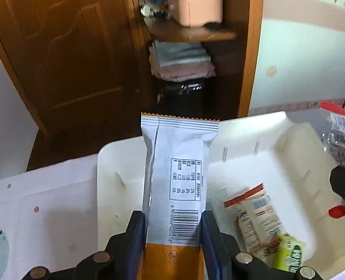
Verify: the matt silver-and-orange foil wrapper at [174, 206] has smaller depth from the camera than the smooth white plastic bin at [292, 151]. Yes.
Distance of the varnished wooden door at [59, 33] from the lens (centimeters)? 103.0 centimeters.
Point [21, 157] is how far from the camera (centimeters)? 114.1 centimeters.
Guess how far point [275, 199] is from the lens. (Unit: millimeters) 299 millimeters.
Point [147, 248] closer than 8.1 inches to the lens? Yes.
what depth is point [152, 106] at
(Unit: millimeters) 1542 millimeters.
